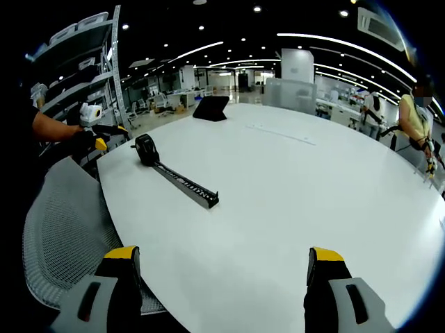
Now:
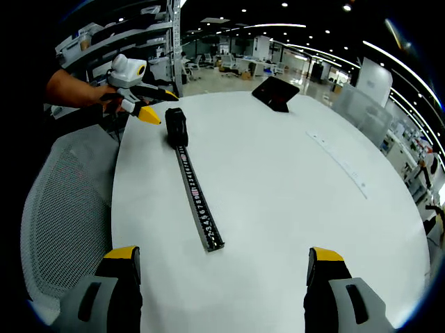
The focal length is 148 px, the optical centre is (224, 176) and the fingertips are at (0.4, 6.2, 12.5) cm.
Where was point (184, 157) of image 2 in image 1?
[161, 167]
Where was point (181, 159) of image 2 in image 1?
[160, 168]
